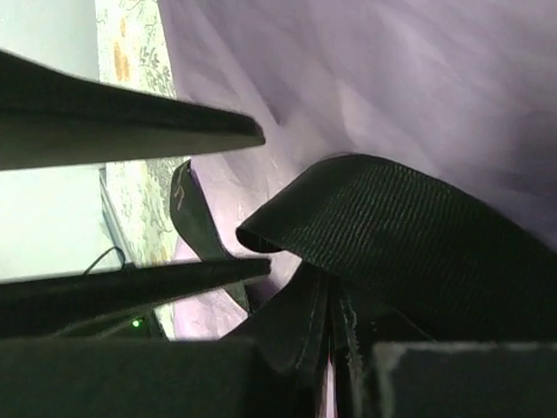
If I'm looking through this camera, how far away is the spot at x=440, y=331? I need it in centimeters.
About 8.7 centimeters
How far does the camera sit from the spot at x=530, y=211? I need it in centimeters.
About 8.7 centimeters
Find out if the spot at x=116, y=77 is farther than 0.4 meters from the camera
Yes
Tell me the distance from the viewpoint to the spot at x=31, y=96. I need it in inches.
About 3.7 inches
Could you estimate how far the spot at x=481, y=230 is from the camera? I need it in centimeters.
About 9.0 centimeters
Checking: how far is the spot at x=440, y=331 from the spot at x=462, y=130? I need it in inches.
About 1.5 inches
